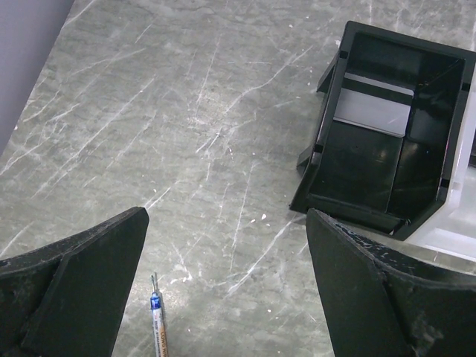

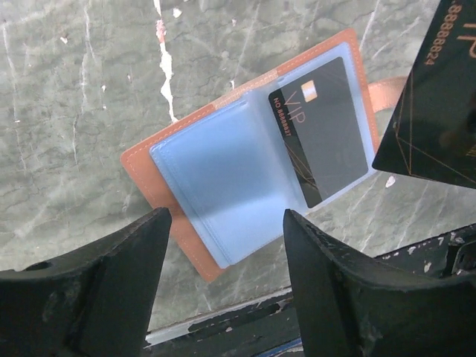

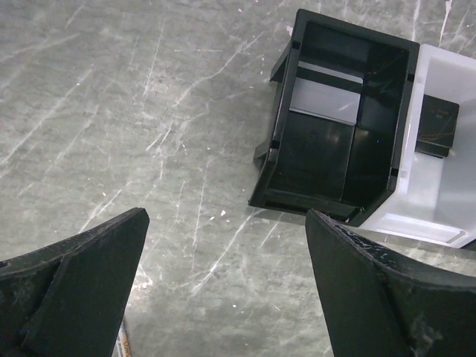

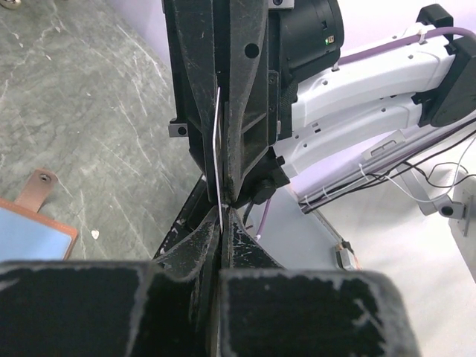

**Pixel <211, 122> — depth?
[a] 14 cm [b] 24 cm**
a

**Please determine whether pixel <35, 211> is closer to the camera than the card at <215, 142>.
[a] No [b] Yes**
a

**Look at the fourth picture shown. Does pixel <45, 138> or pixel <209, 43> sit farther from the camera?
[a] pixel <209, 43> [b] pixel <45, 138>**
b

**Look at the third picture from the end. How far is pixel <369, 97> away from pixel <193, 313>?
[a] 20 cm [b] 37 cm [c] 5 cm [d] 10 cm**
a

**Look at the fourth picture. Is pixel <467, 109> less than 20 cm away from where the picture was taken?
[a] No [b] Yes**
a

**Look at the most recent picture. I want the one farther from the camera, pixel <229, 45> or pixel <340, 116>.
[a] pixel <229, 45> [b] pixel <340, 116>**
b

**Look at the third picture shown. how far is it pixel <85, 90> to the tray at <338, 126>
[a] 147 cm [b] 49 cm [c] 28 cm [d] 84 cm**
c

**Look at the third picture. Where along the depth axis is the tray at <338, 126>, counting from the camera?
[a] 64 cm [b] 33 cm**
b

